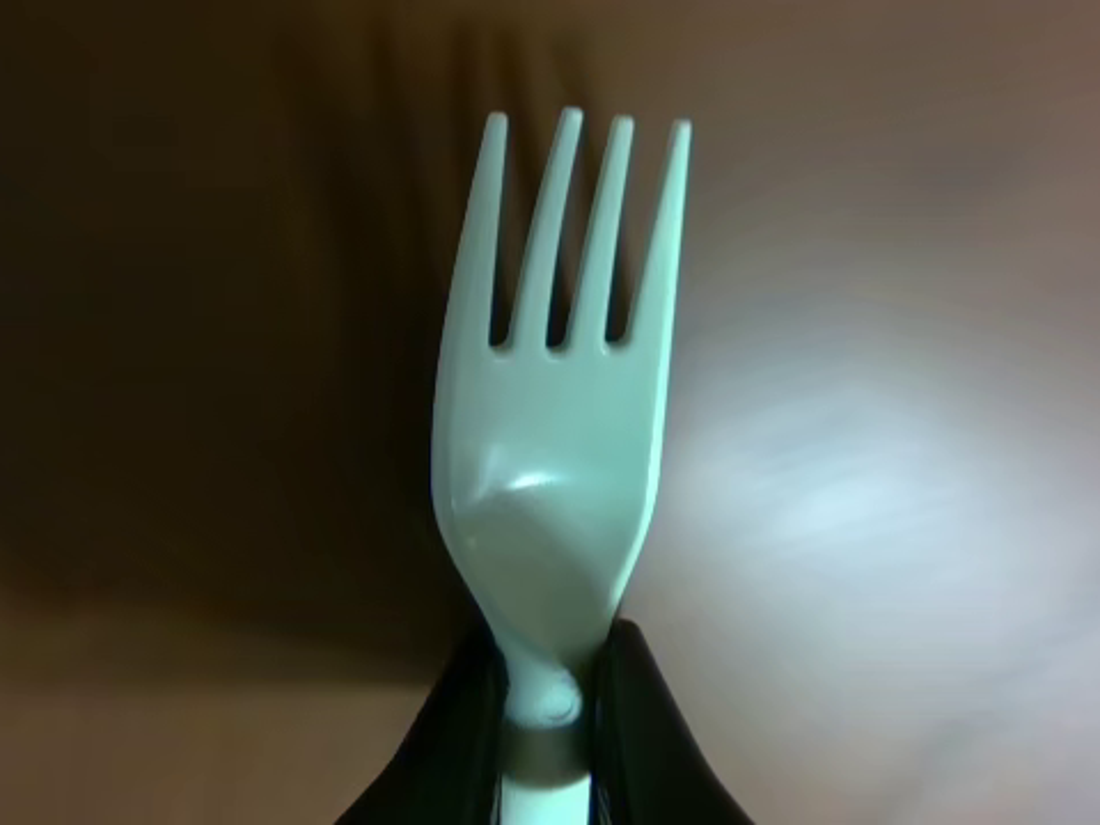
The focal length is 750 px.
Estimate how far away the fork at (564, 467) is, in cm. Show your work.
Actual size ≈ 2.5 cm
Edge pixels: (431, 455), (657, 477)
Size in pixels = √((657 − 431)² + (477 − 455)²) = 227 px
Depth = focal length × actual size ÷ size in pixels = 750 × 2.5 ÷ 227 = 8.3 cm
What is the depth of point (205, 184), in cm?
7.8
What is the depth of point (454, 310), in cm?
7.6
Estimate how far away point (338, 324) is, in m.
0.084
